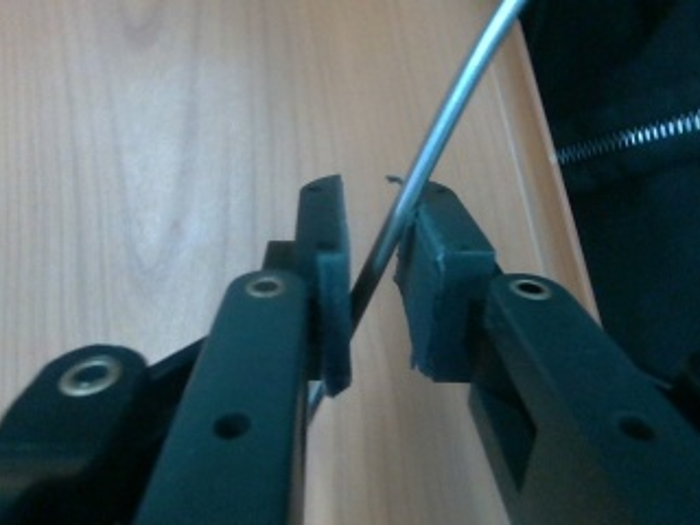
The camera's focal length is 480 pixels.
Input: Are the camera and point (477, 261) separated by more than 60 millimeters? Yes or no?
Output: yes
Input: which is nearer, point (517, 458) or point (502, 145)
Output: point (517, 458)
Input: Checking: how far is point (294, 31) from my camera right now? Roughly is fine.
Output: 185 millimeters
Input: Of the two, point (250, 95) and point (110, 362), which one is farther back?
Output: point (250, 95)
Input: Determine the distance from point (477, 261) to point (250, 95). Roughly is fine.
Output: 128 millimeters
